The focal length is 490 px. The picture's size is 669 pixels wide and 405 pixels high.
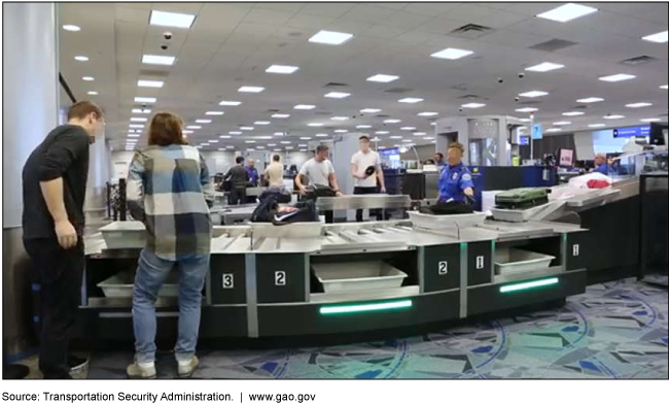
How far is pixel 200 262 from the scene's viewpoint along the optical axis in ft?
8.00

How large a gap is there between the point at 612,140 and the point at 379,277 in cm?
2360

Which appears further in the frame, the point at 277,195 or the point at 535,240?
the point at 277,195

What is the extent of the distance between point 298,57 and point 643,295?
20.9ft

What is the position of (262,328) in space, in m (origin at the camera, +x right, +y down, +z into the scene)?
(-0.39, 0.69, 2.70)

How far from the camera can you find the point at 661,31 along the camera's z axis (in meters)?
7.14

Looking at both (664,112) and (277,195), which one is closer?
(277,195)

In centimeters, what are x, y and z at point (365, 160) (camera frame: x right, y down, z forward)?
(41, -55, 643)

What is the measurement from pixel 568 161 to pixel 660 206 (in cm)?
222

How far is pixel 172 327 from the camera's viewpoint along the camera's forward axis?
106 inches

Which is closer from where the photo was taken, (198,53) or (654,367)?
(654,367)

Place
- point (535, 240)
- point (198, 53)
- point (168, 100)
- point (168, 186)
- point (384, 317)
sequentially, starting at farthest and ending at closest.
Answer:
point (168, 100) → point (198, 53) → point (535, 240) → point (384, 317) → point (168, 186)

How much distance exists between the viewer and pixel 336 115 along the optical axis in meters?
16.8

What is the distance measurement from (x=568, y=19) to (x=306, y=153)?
29.7 m

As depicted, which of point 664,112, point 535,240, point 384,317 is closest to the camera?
point 384,317

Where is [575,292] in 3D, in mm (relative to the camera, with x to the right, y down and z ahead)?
(1727, 641, 3514)

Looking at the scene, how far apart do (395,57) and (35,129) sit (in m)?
6.75

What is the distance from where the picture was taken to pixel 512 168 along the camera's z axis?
8.08 metres

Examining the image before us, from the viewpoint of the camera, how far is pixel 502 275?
3191 mm

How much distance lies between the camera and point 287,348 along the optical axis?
2.84 meters

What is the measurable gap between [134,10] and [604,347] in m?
6.01

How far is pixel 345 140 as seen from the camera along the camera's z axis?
1157cm

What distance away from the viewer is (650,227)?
4695 mm
